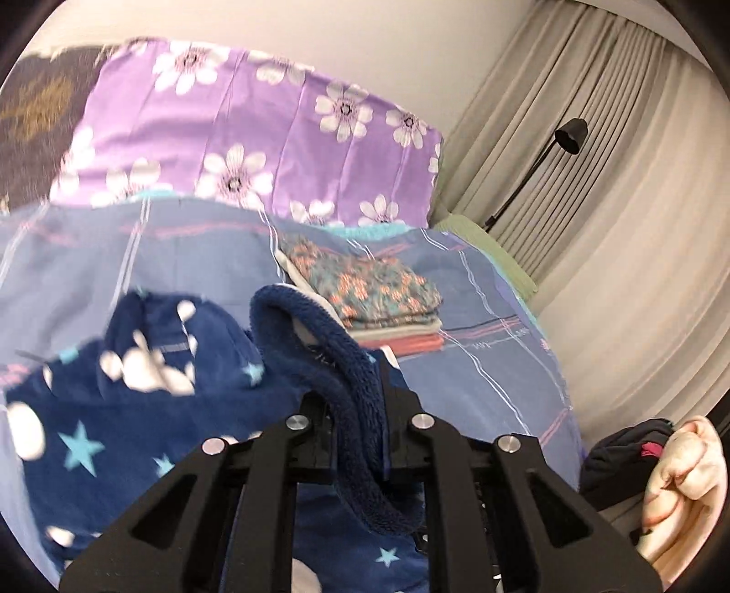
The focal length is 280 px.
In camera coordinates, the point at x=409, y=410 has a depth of 8.6 cm.
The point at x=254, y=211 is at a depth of 64.5 cm.
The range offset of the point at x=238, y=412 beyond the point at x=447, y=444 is 17.3 cm.
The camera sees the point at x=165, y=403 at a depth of 21.1 cm.
